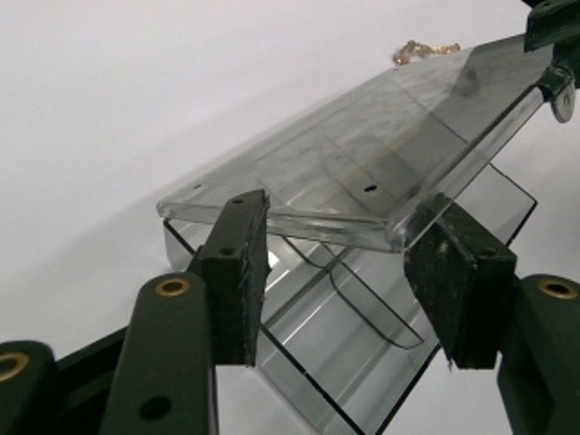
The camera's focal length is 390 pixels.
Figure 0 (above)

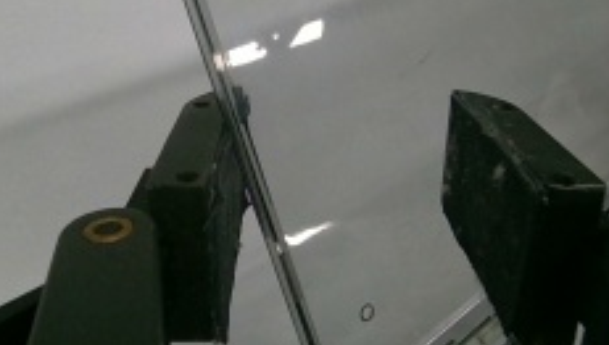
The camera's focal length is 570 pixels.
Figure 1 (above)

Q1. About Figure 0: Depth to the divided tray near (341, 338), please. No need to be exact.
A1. 8 inches

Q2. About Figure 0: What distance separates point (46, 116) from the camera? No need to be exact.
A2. 9 inches

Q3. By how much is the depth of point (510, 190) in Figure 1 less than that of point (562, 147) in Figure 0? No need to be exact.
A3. 11 inches

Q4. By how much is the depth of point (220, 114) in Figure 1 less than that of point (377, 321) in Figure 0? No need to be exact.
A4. 5 inches

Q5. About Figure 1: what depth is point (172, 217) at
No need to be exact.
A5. 3 inches

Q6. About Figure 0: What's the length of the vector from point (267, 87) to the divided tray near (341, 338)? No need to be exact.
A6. 8 inches

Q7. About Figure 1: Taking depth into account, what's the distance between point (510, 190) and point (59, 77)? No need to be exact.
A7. 5 inches

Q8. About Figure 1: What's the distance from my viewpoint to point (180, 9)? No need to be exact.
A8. 7 inches

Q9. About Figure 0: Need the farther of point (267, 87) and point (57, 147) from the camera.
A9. point (267, 87)

